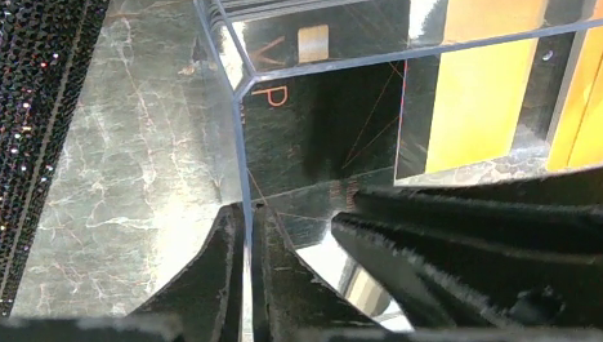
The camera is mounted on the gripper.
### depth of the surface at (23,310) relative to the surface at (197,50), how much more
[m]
0.043

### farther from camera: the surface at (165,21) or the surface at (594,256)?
surface at (165,21)

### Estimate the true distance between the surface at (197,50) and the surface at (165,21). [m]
0.014

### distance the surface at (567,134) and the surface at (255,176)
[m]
0.123

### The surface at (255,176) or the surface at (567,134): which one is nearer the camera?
surface at (255,176)

